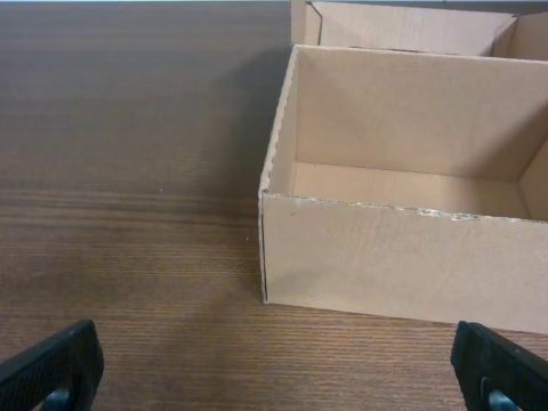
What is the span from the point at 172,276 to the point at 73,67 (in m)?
0.319

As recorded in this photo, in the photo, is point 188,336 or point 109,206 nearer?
point 188,336

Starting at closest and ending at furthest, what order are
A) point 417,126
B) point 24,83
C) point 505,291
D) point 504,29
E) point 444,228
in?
point 444,228, point 505,291, point 417,126, point 504,29, point 24,83

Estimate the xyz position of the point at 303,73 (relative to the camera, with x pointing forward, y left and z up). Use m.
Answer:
(0.256, -0.020, 0.091)

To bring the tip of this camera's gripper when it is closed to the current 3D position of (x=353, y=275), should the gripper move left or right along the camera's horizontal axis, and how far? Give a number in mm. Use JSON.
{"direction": "right", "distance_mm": 41}

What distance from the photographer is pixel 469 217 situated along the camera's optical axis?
0.486 ft

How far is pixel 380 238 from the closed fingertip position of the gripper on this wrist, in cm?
8.7

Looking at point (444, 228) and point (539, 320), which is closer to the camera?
point (444, 228)

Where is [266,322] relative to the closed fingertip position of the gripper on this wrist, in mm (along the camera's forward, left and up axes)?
(132, 6, -37)

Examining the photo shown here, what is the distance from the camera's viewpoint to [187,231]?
273mm

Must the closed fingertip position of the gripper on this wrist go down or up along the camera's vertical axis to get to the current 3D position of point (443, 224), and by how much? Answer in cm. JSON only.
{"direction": "up", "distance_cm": 2.7}

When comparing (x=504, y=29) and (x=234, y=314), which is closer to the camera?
(x=234, y=314)

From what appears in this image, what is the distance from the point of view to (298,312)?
0.758ft

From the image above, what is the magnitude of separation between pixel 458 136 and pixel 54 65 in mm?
440

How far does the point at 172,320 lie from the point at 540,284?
0.202 m

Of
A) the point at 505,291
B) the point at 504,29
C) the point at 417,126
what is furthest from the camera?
the point at 504,29

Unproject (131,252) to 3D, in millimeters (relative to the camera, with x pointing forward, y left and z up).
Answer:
(262, 100, -33)

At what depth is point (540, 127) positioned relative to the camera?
0.262 meters

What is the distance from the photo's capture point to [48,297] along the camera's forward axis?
240mm

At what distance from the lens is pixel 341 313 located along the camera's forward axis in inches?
9.04

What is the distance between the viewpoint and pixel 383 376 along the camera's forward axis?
205mm

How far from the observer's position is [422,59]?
23.8 cm

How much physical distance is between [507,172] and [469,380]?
0.261 m

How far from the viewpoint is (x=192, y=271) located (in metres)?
0.251

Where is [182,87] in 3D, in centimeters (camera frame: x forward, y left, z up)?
(39.7, 9.8, 12.7)

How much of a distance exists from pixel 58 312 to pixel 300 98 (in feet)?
0.708
